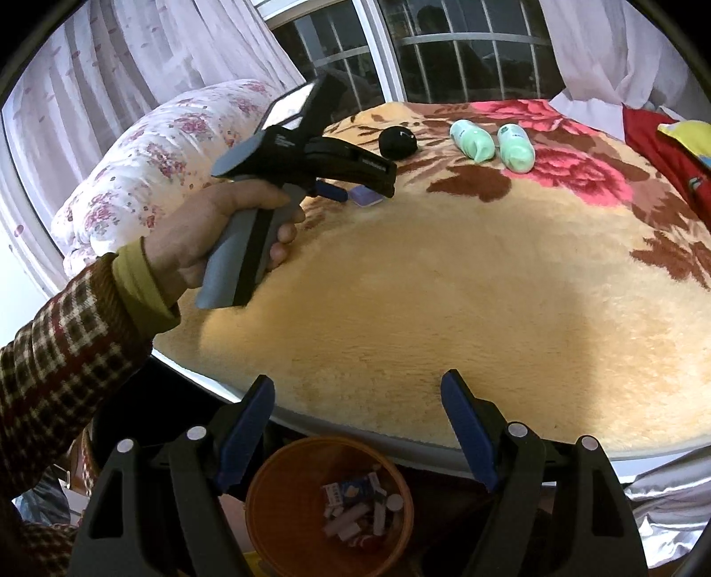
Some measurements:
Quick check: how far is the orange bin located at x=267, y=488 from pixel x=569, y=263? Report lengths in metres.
Just about 0.467 metres.
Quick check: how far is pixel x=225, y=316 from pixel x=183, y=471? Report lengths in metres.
Just about 0.163 metres.
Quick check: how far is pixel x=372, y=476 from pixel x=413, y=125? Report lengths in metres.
Just about 0.714 metres.
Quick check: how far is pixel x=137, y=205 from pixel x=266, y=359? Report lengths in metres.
Just about 0.384 metres.
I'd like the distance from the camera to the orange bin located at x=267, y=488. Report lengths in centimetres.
It's about 34.4 centimetres away.
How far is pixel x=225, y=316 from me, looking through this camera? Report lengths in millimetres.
Pixel x=225, y=316 sits about 200 millimetres away.
